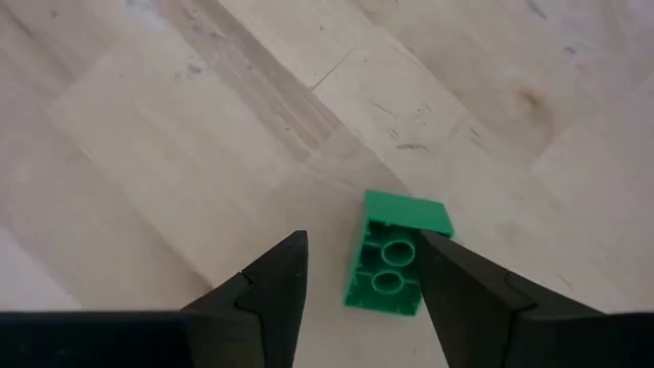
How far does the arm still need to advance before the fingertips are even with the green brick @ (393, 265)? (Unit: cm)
about 1.9 centimetres

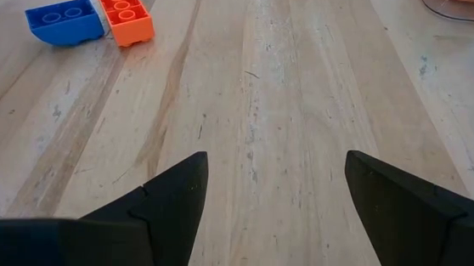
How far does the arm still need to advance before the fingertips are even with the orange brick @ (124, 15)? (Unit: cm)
about 14.7 centimetres

